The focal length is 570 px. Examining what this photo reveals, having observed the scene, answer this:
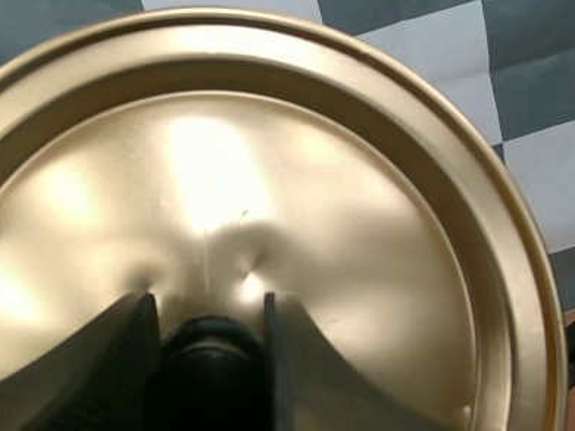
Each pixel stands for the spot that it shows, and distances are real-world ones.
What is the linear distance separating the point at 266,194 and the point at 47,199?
59 mm

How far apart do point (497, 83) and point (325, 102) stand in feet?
1.590

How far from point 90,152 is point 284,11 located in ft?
1.357

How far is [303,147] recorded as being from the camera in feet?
0.511

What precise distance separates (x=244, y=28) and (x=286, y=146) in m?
0.033

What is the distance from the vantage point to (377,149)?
15.7cm

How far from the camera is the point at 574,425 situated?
1.899ft

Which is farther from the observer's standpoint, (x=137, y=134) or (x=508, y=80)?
(x=508, y=80)

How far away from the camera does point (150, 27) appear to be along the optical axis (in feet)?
0.485

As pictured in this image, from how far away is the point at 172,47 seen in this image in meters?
0.147

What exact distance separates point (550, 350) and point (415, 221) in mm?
48

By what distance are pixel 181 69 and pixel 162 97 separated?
1.0 centimetres

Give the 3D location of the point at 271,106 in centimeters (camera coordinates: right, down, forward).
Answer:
(-0.4, -3.0, 15.5)

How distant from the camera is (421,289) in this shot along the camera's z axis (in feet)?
0.523

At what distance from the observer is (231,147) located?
0.155 m

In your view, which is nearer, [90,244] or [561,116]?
[90,244]

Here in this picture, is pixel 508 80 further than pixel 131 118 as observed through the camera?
Yes

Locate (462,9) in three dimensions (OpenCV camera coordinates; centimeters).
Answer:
(16.9, -19.9, 54.2)

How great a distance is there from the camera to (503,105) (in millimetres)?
590

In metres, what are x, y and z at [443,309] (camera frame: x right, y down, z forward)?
(0.042, 0.025, 0.159)

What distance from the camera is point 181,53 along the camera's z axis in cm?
14.7
